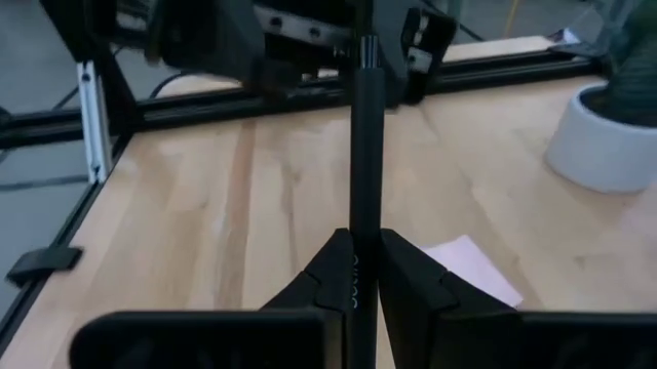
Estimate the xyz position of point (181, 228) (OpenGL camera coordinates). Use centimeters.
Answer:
(-15.3, -4.3, -34.0)

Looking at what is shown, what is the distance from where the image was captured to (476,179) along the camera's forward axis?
1.187 ft

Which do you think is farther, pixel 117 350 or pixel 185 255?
pixel 185 255

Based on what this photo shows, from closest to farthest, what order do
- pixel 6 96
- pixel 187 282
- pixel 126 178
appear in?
pixel 187 282 → pixel 126 178 → pixel 6 96

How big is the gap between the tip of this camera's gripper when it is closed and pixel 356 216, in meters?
0.014

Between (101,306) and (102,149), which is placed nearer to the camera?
(101,306)

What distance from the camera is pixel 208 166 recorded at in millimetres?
415

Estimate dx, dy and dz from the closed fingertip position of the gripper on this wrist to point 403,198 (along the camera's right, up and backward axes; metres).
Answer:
(0.067, 0.006, -0.239)

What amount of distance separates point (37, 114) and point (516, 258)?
2.191 feet

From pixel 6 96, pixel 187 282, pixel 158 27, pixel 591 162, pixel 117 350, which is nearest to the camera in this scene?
pixel 117 350

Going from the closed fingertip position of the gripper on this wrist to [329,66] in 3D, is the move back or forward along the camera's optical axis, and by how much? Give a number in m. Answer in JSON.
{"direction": "forward", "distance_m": 0.073}

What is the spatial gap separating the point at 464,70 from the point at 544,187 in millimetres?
263

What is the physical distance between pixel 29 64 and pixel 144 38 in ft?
12.949

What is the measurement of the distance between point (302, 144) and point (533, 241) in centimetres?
28.0

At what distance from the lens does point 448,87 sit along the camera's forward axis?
50.5 cm

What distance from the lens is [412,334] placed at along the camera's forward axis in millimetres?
70

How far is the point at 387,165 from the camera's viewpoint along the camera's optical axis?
391 millimetres

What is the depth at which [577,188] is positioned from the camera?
13.45 inches

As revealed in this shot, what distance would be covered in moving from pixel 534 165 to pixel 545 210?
0.071 meters

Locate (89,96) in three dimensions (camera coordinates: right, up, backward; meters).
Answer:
(-0.303, 0.113, -0.414)

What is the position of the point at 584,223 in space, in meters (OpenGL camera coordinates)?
(0.238, -0.035, -0.307)

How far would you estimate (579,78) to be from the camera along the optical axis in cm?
51.5

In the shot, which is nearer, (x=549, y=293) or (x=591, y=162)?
(x=549, y=293)

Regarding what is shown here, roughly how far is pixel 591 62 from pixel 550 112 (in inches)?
6.11

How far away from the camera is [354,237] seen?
3.91 inches

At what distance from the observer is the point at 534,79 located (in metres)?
0.512

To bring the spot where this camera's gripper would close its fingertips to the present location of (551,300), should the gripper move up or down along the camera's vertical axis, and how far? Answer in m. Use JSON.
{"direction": "down", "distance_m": 0.070}
